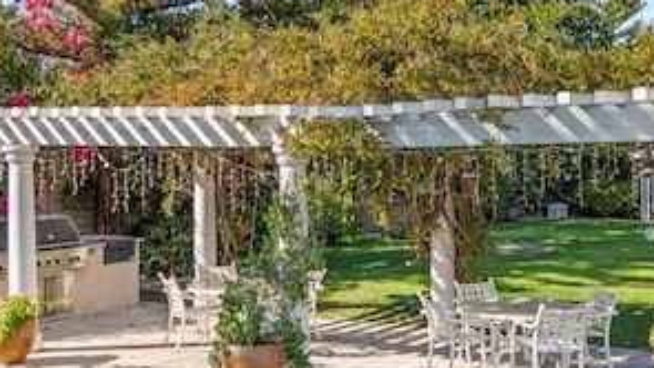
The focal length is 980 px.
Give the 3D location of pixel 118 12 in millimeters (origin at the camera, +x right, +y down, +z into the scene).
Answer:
(-3091, -2547, 14724)

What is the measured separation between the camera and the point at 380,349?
33.5ft

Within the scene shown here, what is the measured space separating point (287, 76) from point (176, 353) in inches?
121

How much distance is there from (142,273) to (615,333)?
7981 mm

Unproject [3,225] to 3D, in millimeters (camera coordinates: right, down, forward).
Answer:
(-3993, 510, 12163)

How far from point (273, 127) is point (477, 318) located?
2507 mm

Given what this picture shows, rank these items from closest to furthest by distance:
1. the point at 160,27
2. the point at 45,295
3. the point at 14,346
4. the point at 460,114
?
the point at 460,114 → the point at 14,346 → the point at 45,295 → the point at 160,27

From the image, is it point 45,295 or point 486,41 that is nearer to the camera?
point 486,41

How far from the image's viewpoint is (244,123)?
9.07 metres

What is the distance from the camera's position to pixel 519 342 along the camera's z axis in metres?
8.89

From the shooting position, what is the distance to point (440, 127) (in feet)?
27.2

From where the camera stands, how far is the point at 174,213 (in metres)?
15.7

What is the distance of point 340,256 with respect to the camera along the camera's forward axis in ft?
64.9

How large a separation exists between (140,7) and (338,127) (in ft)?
25.4

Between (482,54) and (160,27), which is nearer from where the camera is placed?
(482,54)

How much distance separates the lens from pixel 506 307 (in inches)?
344

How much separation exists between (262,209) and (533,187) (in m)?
5.24

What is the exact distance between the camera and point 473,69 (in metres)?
8.89

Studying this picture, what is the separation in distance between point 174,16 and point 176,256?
3879 mm

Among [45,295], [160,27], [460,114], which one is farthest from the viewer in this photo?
[160,27]

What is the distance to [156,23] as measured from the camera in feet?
51.6

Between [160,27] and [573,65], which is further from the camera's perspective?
[160,27]

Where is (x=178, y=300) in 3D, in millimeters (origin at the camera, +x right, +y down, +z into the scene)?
(-1514, 1190, 9994)
